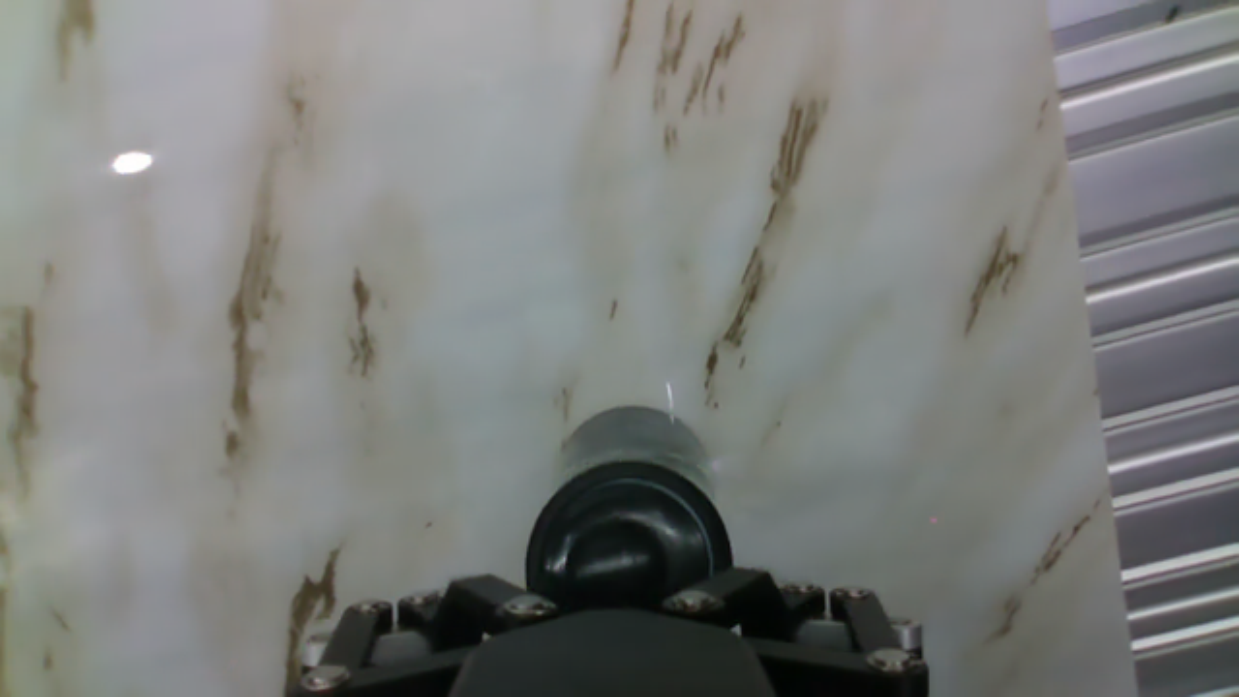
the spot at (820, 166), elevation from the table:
0.0cm
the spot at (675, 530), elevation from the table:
11.6cm
